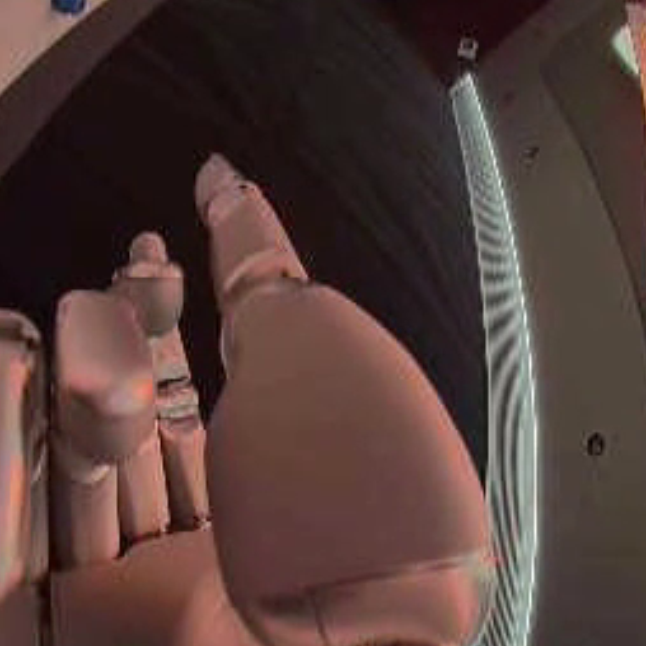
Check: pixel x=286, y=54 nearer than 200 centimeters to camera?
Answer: yes
